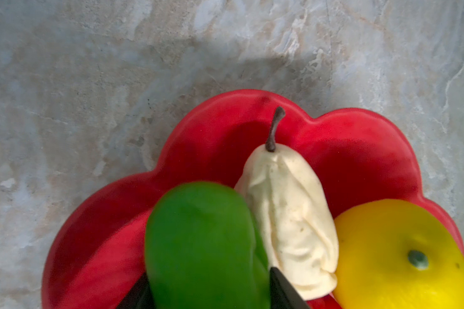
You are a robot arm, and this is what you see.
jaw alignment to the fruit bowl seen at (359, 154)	right: 9.5 cm; up: 2.9 cm
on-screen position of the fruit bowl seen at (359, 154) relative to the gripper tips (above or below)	above
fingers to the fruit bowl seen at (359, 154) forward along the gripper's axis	5.7 cm
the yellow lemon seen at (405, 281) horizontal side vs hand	right
